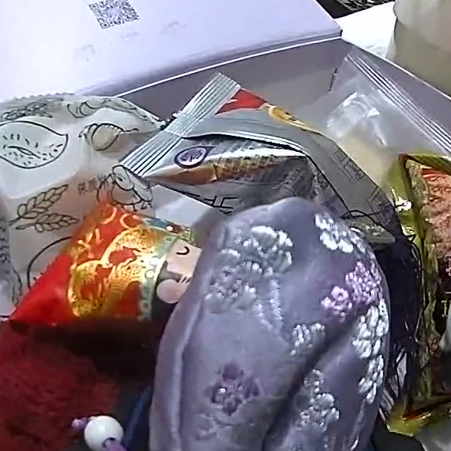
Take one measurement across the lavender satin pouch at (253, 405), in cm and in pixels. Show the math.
Real span ≈ 4.1 cm
Opposite edges: (153, 392), (372, 422)
Span in pixels = √((372 − 153)² + (422 − 392)²) = 221 px
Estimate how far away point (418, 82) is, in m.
0.20
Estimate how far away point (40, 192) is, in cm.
12.7
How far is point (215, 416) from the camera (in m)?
0.08
